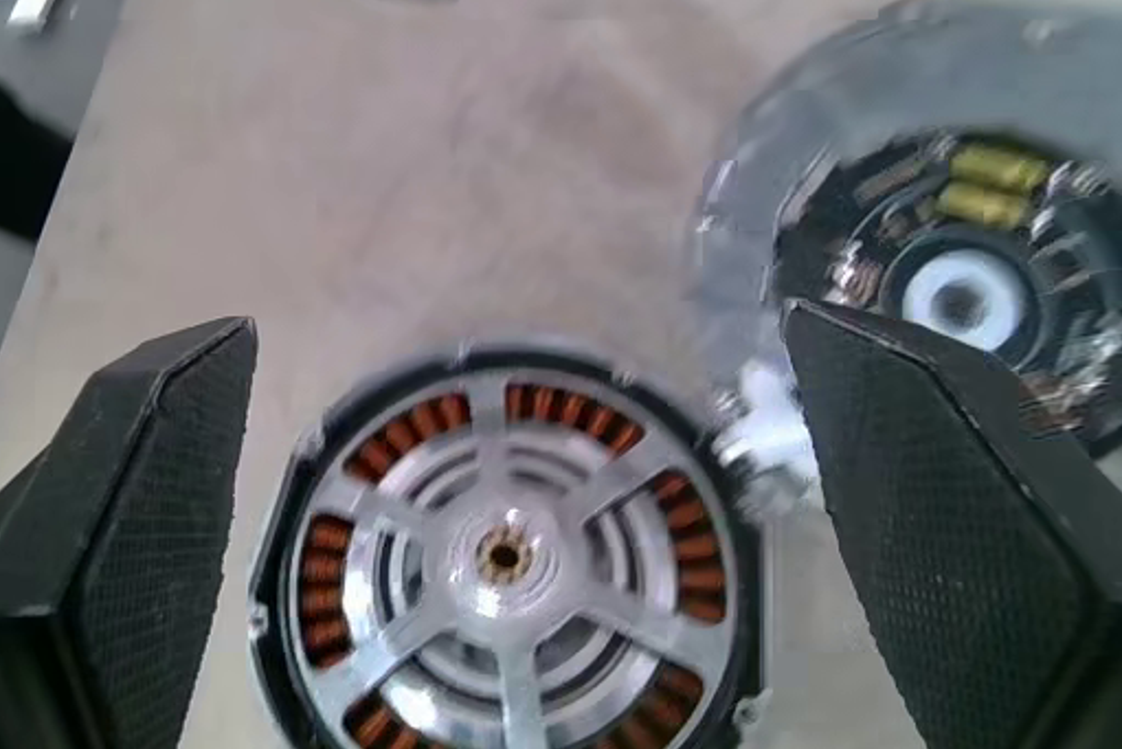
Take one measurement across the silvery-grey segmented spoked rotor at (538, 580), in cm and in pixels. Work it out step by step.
Real size ≈ 8.1 cm
Opposite edges: (288, 580), (736, 580)
Size in pixels = 736 − 288 = 448 px
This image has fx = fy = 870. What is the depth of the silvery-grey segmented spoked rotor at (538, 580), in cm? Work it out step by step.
Distance from the camera = focal length × real size ÷ size in pixels = 870 × 8.1 ÷ 448 = 15.7 cm
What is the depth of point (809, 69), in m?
0.139
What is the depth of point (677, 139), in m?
0.239
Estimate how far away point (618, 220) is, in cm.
22.4
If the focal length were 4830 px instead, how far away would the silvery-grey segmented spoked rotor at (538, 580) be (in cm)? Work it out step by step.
Distance from the camera = focal length × real size ÷ size in pixels = 4830 × 8.1 ÷ 448 = 87.3 cm
